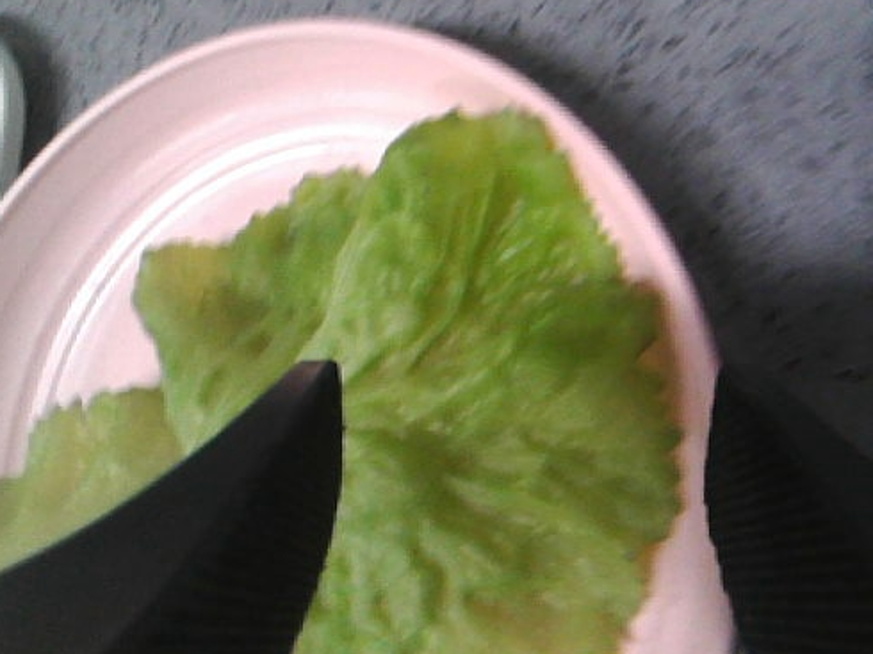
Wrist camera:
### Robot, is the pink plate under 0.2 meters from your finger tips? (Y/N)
Y

